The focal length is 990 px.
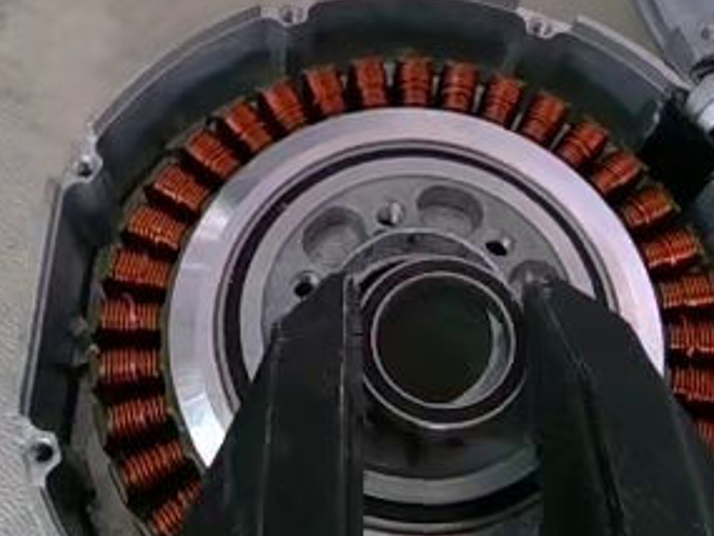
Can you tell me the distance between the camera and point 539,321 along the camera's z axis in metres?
0.091

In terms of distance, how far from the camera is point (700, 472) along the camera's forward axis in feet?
0.241

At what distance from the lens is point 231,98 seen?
0.423 ft

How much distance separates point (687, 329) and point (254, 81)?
2.47 inches

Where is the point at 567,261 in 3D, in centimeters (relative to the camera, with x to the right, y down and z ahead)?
(2.5, -0.1, 11.9)

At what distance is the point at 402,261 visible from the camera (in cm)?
10.5

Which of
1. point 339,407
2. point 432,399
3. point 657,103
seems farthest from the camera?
point 657,103

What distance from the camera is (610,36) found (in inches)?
5.04

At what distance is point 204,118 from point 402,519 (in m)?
0.057

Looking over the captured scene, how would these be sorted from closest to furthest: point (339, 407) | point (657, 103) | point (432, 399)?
point (339, 407) < point (432, 399) < point (657, 103)

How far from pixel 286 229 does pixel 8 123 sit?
5.5 centimetres

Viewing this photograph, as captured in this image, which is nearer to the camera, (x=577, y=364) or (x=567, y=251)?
(x=577, y=364)

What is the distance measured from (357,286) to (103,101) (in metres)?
0.069

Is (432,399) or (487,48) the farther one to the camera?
(487,48)

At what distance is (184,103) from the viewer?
12.6cm

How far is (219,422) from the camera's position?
0.358ft

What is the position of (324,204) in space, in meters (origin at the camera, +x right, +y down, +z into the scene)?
(-0.004, -0.008, 0.121)

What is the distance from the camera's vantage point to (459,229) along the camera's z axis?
12.4 cm

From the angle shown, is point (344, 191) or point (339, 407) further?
point (344, 191)

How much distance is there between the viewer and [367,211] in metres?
0.121

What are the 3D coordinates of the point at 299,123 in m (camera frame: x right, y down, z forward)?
(-0.007, -0.019, 0.126)

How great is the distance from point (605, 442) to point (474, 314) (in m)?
0.031

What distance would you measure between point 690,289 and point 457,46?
4.4cm
